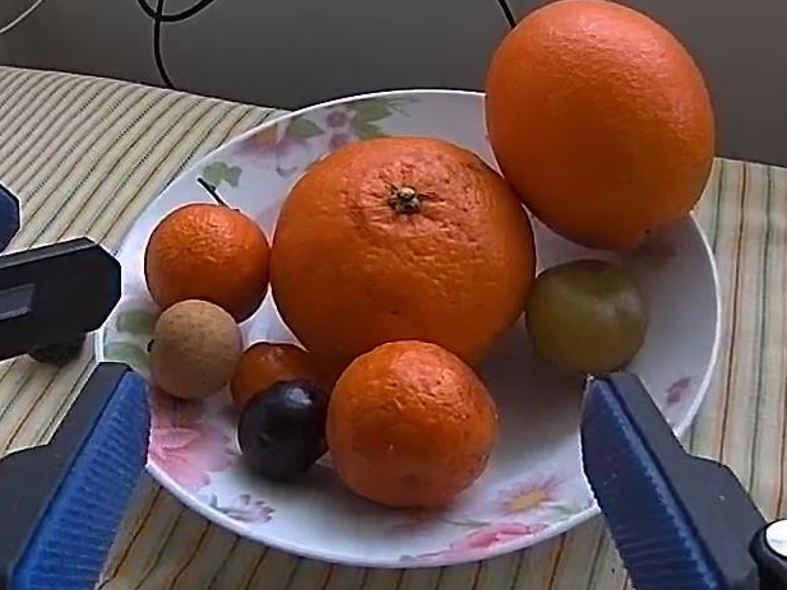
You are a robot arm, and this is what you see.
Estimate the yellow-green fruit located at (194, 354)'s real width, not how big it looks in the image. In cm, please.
Around 2.4 cm, I'd say.
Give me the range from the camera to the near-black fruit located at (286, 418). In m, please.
Around 0.178 m.
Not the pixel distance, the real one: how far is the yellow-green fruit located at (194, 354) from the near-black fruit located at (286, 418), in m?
Around 0.030 m, point to point.
